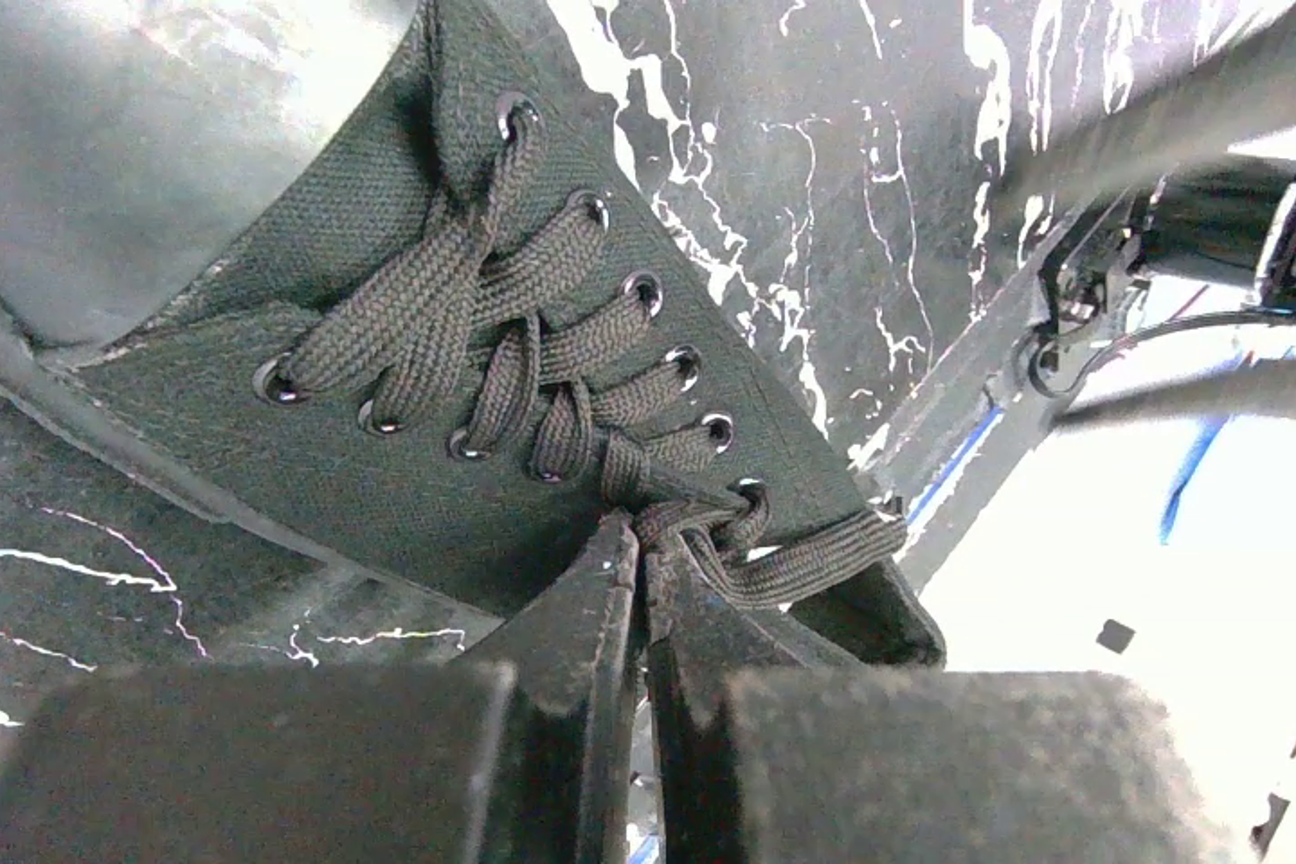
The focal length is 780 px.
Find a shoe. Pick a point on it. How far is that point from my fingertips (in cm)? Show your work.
Where the fingertips would meet: pixel (639, 532), depth ~ 14.9 cm
Shoe: pixel (445, 369), depth ~ 11.2 cm
Ahead = object depth - fingertip depth = 11.2 - 14.9 = -3.7 cm
Right of the fingertips ~ -2.7 cm
Down from the fingertips ~ -2.8 cm
Distance = sqrt(ahead**2 + right**2 + down**2) = sqrt((-3.7)**2 + (-2.7)**2 + (-2.8)**2) = 5.4 cm
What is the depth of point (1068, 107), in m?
0.315
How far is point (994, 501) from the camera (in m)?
0.411
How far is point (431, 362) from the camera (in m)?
0.110
